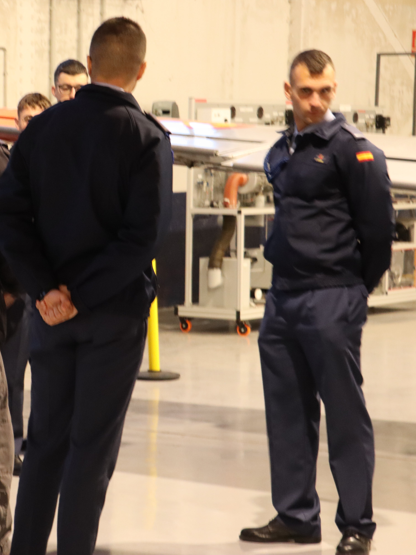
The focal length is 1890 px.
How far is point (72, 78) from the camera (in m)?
10.881
